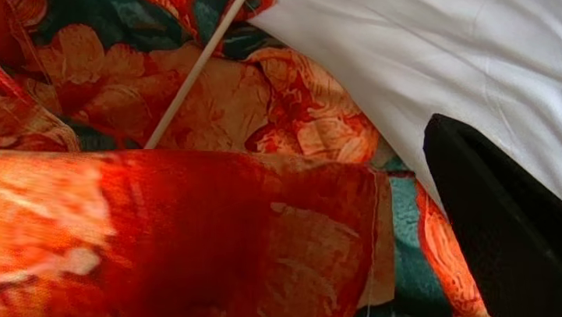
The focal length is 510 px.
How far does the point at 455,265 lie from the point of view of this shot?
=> 0.241 meters.
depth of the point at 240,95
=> 0.242 meters.
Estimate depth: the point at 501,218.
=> 0.104 meters.
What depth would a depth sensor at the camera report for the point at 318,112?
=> 0.245 meters.
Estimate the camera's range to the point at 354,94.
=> 0.267 meters.
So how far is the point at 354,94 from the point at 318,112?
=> 0.031 meters.
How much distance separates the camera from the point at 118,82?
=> 0.228 meters.
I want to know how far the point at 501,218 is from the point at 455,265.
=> 0.146 meters.
